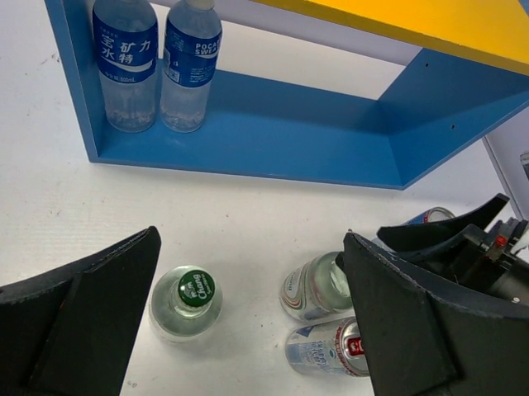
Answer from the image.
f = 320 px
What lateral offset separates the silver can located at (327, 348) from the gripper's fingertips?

right 6.7 centimetres

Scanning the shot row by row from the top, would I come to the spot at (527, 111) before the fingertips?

yes

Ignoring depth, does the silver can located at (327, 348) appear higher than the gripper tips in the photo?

no

